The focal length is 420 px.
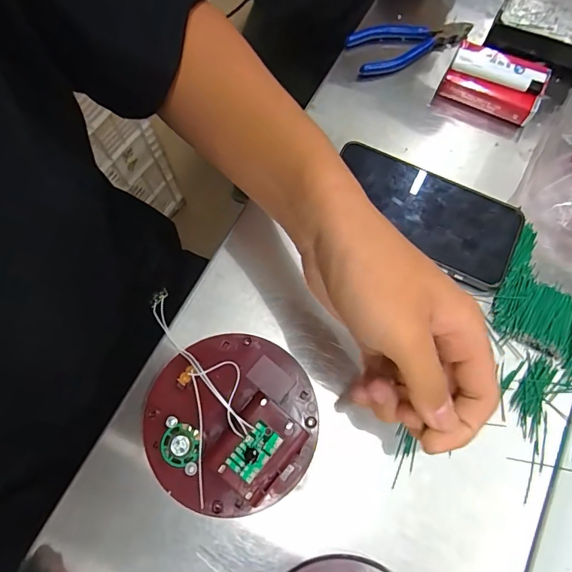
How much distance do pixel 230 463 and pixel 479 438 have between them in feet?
0.588

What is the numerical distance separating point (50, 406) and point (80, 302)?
0.290 ft

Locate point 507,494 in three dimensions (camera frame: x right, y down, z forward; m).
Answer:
(0.155, 0.146, 0.292)

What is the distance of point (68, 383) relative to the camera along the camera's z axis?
0.352 m

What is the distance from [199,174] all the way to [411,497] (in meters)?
1.009

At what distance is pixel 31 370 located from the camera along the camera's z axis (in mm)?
343

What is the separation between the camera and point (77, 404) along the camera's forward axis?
0.352 meters

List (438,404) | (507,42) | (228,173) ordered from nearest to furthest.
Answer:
(438,404) → (228,173) → (507,42)

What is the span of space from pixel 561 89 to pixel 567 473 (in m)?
0.357

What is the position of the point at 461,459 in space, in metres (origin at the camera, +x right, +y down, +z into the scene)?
(0.125, 0.124, 0.299)

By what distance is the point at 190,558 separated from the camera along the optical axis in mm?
349

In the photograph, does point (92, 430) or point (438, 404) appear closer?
point (438, 404)

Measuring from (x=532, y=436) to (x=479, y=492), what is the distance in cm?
5.8

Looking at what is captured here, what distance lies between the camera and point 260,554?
36.0 cm

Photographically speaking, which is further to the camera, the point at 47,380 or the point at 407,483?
the point at 47,380

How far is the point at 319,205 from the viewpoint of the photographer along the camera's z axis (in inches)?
8.59

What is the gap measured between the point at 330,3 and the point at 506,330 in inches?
19.12

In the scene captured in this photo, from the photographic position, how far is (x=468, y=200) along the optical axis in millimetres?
352

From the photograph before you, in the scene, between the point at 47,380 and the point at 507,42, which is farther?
the point at 507,42

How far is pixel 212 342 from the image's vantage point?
1.040ft

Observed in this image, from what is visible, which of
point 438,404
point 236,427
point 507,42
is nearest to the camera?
point 438,404

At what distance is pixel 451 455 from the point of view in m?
0.299

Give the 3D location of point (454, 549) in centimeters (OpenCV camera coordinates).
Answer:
(11.3, 17.7, 28.1)
